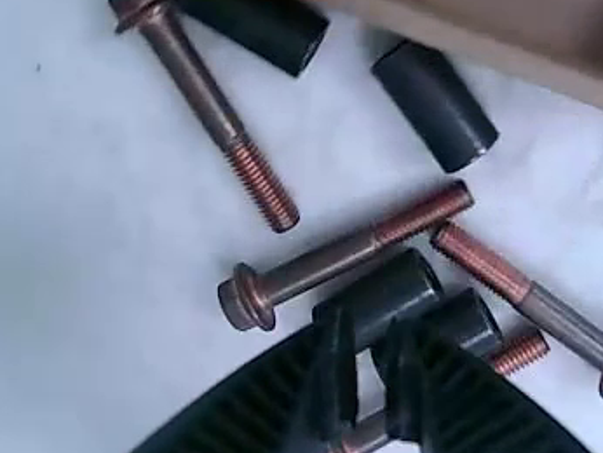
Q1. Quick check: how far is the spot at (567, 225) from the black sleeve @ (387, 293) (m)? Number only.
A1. 0.054

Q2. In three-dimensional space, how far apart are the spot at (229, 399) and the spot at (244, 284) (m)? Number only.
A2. 0.106

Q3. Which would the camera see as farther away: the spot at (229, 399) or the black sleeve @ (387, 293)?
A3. black sleeve @ (387, 293)

